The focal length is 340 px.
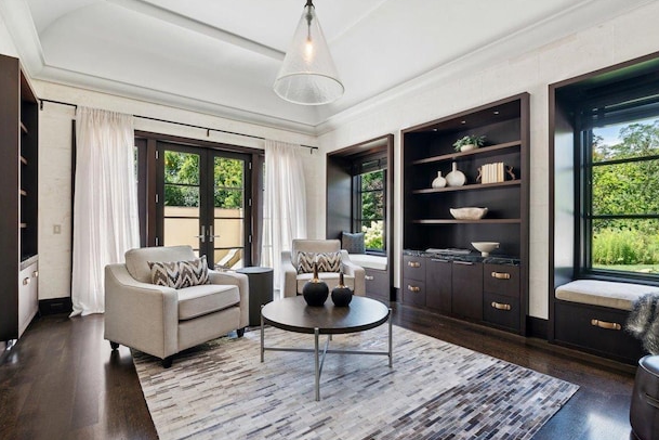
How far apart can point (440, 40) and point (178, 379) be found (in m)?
4.02

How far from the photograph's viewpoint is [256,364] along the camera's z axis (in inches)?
102

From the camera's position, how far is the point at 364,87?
4.81 m

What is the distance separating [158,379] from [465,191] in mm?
3841

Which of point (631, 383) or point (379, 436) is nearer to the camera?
point (379, 436)

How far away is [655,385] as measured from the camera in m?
1.63

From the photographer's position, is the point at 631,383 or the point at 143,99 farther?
the point at 143,99

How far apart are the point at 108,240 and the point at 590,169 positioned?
5.48 metres

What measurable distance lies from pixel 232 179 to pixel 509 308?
4.29 m

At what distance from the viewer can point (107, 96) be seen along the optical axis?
4.39 m

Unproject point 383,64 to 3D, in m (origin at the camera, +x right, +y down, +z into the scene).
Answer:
(0.70, -1.99, 4.32)

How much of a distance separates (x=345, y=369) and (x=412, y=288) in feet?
6.80

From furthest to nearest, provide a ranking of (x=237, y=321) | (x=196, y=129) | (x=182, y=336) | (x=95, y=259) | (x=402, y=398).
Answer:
(x=196, y=129) > (x=95, y=259) > (x=237, y=321) > (x=182, y=336) > (x=402, y=398)

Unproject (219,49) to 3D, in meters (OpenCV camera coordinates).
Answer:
(-1.41, -2.18, 4.35)

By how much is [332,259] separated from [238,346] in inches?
63.8

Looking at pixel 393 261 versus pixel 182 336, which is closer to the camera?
pixel 182 336

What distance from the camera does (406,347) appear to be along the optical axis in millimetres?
2940

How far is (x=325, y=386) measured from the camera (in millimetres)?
2244

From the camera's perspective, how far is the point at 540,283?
3.17m

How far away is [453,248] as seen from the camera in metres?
4.38

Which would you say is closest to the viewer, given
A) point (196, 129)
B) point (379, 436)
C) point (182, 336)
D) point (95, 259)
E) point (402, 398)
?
point (379, 436)

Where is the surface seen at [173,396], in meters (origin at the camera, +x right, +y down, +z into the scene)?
(-0.99, 1.12, 2.14)

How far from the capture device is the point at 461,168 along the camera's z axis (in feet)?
14.2
